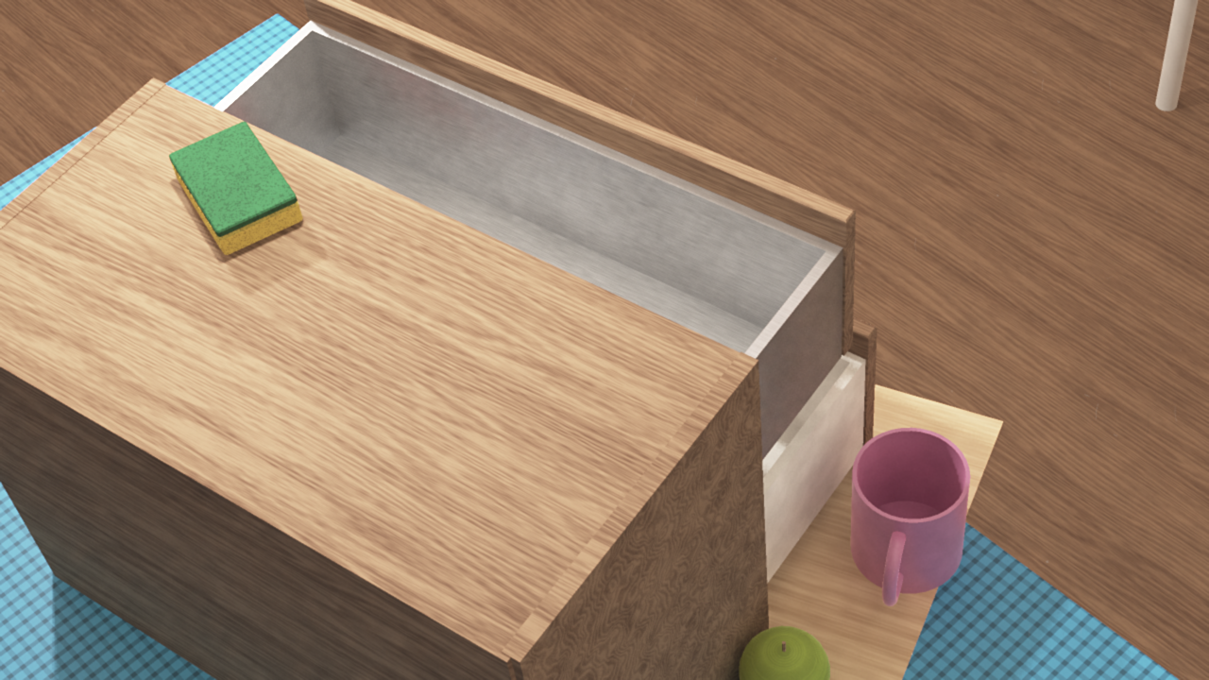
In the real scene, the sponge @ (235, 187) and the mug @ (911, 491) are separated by 0.55 m, point to point.
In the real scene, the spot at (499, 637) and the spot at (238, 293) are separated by 0.31 m, point to point.
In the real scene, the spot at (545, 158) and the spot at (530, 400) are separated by 0.28 m, point to point.
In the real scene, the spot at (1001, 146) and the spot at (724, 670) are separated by 1.37 m, point to point.
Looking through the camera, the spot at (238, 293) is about 1.19 m away.
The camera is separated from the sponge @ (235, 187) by 1.22 m.
